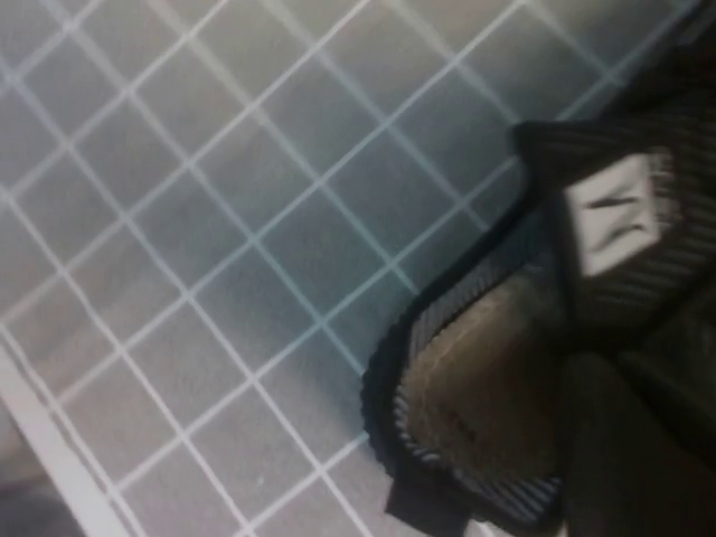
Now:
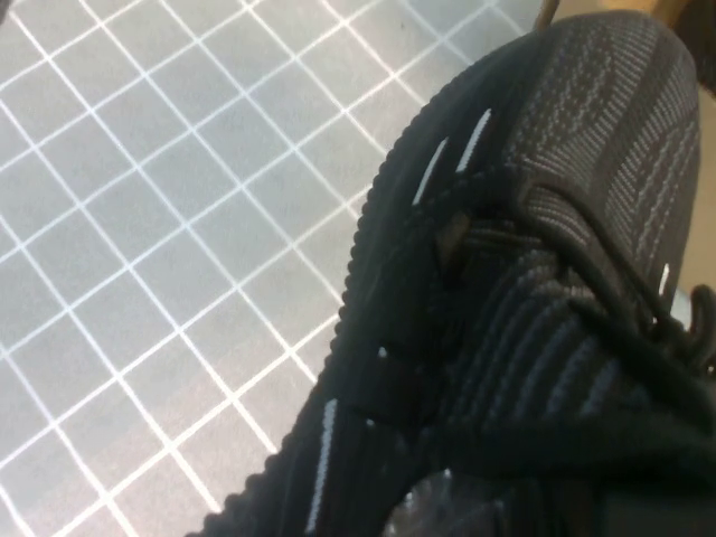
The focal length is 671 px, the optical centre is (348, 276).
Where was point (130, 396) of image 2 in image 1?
[204, 180]
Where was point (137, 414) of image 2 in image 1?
[213, 200]
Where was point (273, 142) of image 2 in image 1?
out of view
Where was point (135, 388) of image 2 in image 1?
[210, 171]
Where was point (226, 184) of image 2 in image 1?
out of view
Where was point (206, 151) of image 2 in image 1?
out of view
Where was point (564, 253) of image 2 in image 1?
moved
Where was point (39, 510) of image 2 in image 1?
[118, 307]
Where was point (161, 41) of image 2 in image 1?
out of view
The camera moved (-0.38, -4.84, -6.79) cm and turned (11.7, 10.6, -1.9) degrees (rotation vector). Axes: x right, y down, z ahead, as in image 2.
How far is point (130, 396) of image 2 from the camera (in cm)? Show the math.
In image 1: (204, 180)
Lens distortion: small
With the camera's turn undone = (204, 180) rotated by (-11.7, -10.6, 1.9) degrees = (70, 309)
Shift in y = 309 − 396 = -87 px
Pixels from centre = 309 − 276 = 33 px
Depth = (focal length × move down − pixels from centre × move ahead) ÷ shift = (671 × (-4.84) − 33 × (-6.79)) ÷ (-87) = (-3247.64 − (-224.07)) ÷ (-87) = -3023.57 ÷ (-87) = 34.8 cm
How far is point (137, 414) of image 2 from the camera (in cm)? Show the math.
In image 1: (213, 200)
Lens distortion: small
With the camera's turn undone = (213, 200) rotated by (-11.7, -10.6, 1.9) degrees = (78, 331)
Shift in y = 331 − 414 = -83 px
Pixels from centre = 331 − 276 = 55 px
Depth = (focal length × move down − pixels from centre × move ahead) ÷ shift = (671 × (-4.84) − 55 × (-6.79)) ÷ (-83) = (-3247.64 − (-373.45)) ÷ (-83) = -2874.19 ÷ (-83) = 34.6 cm
